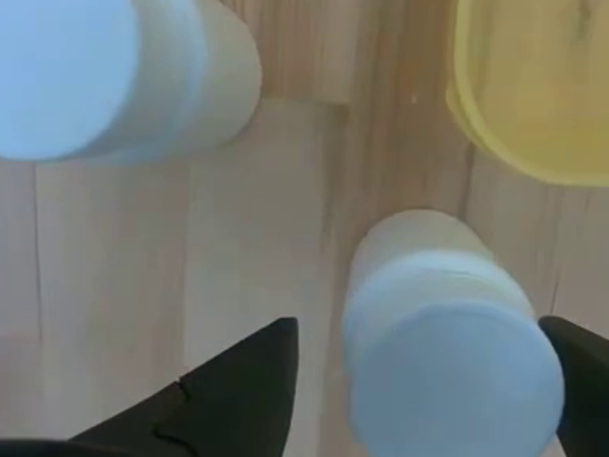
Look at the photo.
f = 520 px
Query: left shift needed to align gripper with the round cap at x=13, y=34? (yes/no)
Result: Yes.
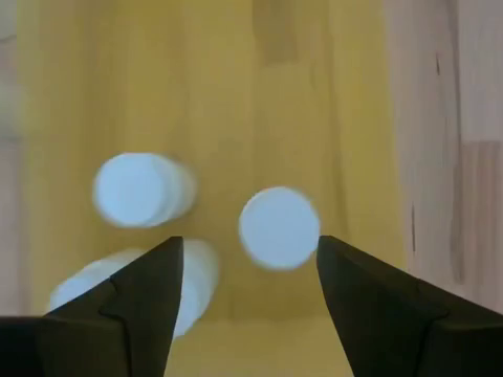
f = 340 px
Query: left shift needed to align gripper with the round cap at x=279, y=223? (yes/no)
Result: No.
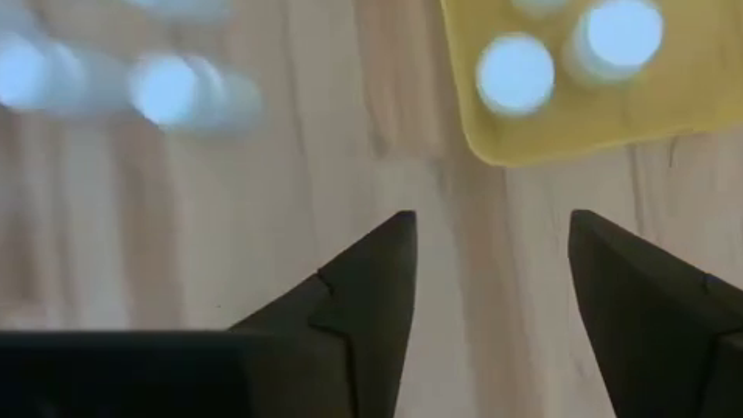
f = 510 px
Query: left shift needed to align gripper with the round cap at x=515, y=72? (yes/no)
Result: No.
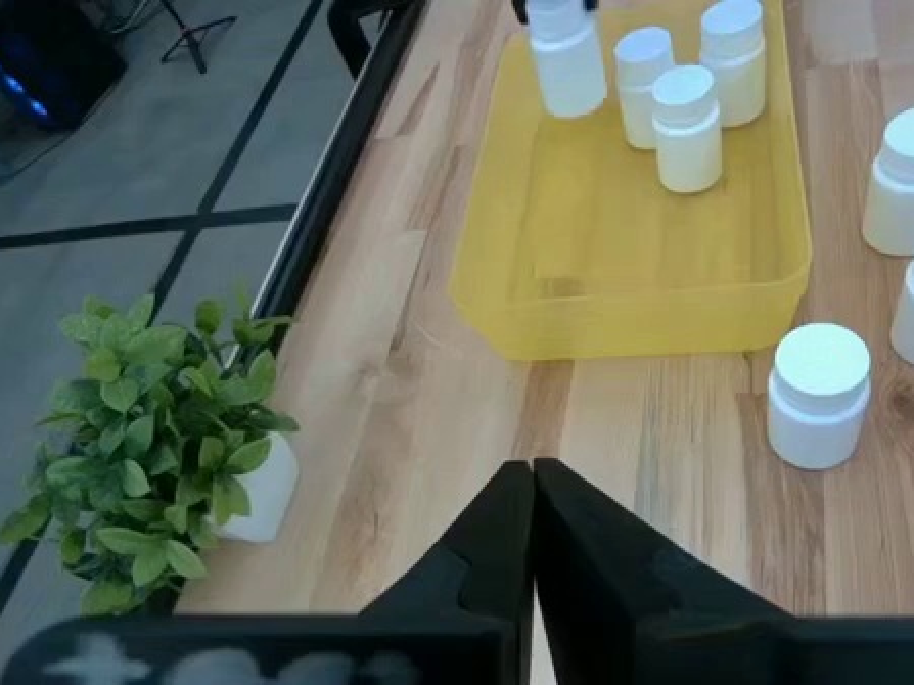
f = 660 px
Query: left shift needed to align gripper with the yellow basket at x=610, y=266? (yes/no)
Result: No.
